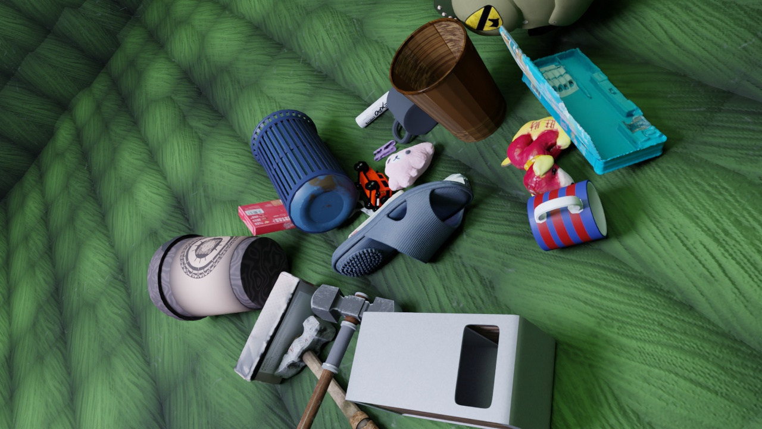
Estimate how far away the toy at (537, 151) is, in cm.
77.6
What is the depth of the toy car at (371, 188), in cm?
96.3
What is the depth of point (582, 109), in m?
0.696
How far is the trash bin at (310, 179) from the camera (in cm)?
102.7
